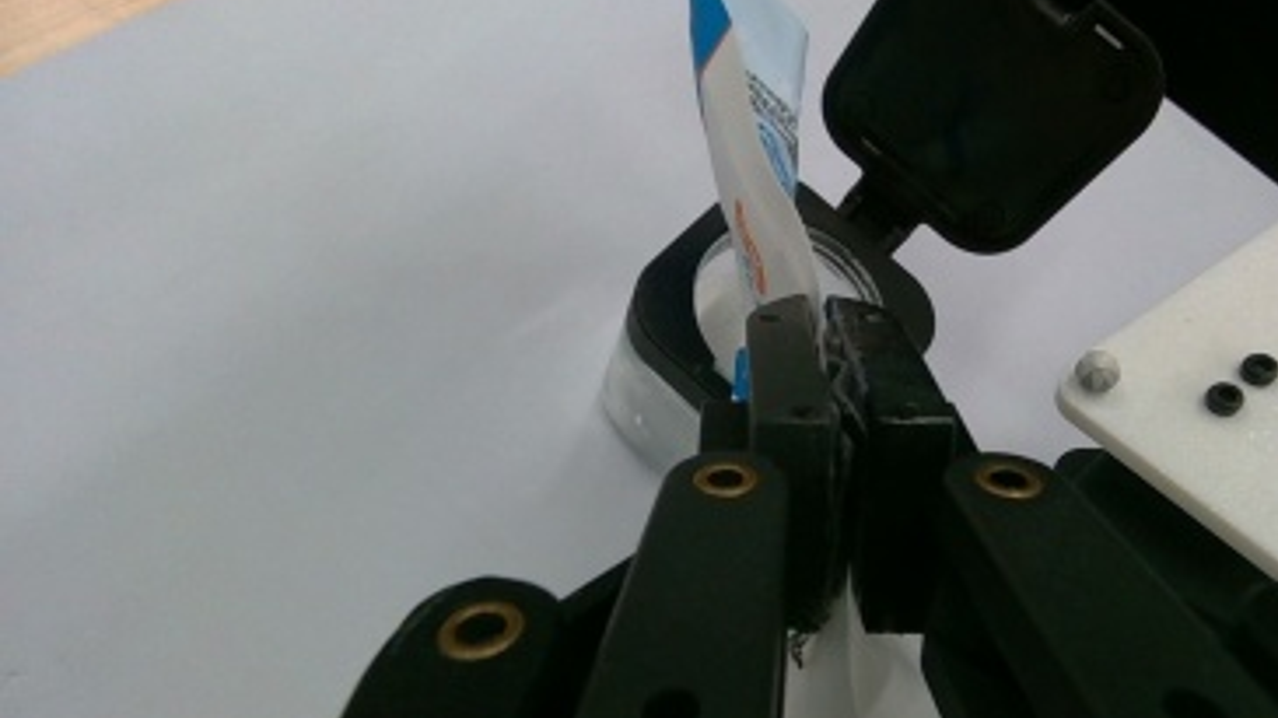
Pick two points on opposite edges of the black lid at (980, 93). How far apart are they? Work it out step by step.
Physical span: about 7.4 cm
Opposite edges: (872, 6), (1091, 181)
Span in the image = sqrt((1091 - 872)^2 + (181 - 6)^2) = 280 px
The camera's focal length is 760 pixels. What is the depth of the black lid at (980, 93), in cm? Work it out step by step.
Distance = focal length * physical span / span in the image = 760 * 7.4 / 280 = 20.1 cm
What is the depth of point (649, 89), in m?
0.33
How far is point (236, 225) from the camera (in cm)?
25.9
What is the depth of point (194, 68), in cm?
27.8
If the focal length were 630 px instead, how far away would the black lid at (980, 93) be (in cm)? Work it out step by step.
Distance = focal length * physical span / span in the image = 630 * 7.4 / 280 = 16.6 cm
